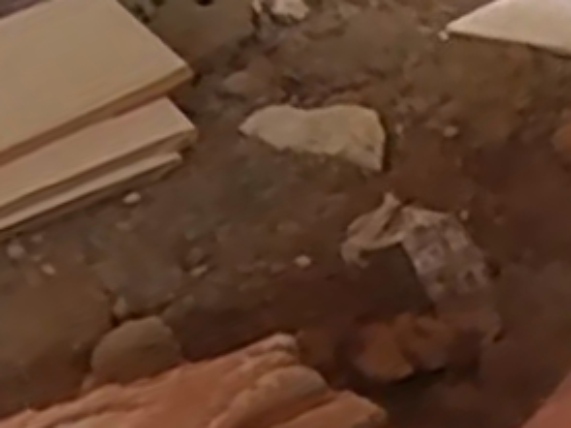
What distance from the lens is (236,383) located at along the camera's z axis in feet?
1.012

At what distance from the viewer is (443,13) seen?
0.585 meters

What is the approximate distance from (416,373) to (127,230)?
0.119m

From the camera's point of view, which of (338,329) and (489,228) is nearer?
(338,329)

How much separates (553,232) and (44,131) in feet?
0.636

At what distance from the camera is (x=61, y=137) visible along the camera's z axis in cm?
46.1

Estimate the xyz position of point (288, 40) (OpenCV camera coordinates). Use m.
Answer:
(0.001, -0.080, 0.588)

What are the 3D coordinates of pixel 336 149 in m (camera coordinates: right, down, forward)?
(0.020, -0.025, 0.504)

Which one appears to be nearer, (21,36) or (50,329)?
(50,329)

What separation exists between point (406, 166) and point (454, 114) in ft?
0.122

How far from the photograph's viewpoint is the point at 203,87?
0.531 meters

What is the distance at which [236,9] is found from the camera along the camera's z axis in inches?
23.37

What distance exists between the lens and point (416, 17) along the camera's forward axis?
0.591 meters

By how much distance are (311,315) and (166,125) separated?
10.0 centimetres

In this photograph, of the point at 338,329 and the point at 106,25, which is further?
the point at 106,25

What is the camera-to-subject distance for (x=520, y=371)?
432mm

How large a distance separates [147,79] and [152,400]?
20.9 cm

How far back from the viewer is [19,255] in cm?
45.1

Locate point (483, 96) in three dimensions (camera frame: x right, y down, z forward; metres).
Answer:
(0.083, -0.050, 0.541)

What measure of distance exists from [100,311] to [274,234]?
73 millimetres

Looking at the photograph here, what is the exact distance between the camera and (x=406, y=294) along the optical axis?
452 mm
